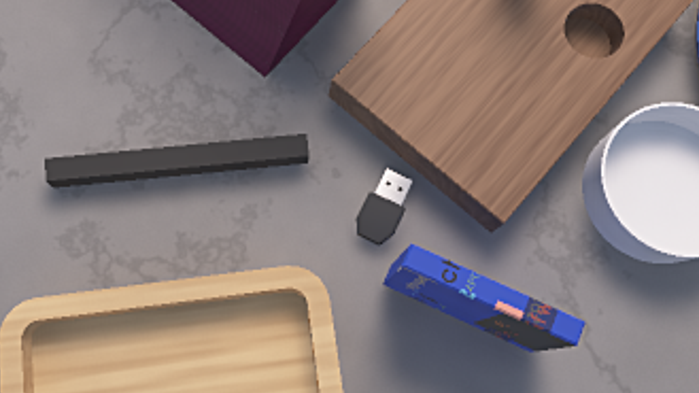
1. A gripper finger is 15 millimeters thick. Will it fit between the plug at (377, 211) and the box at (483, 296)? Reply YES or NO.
NO.
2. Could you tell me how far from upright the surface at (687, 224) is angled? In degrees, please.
90
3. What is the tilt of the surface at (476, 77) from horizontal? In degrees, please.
0
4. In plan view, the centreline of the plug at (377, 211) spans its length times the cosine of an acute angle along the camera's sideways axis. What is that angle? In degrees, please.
65
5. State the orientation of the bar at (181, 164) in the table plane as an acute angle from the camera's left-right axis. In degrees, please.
7
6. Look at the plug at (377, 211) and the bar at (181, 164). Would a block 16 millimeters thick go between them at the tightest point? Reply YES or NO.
YES.
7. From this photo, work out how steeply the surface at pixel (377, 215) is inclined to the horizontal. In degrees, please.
2
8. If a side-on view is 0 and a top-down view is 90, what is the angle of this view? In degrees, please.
75
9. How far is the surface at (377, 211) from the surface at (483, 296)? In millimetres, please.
64
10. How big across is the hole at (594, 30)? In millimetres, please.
25
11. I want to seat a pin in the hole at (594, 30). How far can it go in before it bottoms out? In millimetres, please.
13
